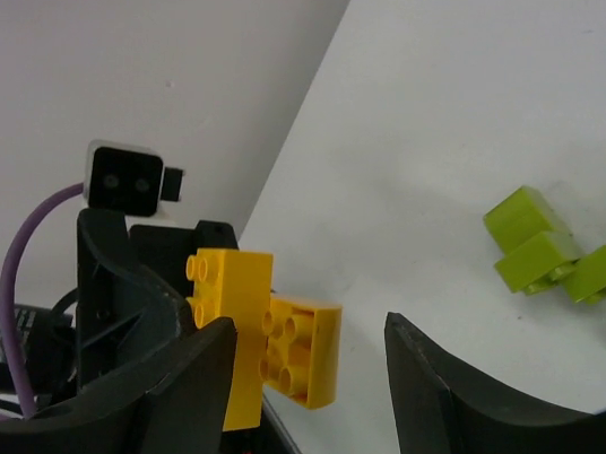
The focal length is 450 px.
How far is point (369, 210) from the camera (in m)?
0.457
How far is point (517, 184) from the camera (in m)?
0.330
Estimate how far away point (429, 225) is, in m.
0.387
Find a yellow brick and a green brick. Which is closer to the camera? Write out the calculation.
Yellow brick: at (302, 328), depth ≈ 14.1 cm
Green brick: at (543, 260), depth ≈ 22.7 cm
Depths: 14.1 < 22.7
Answer: yellow brick
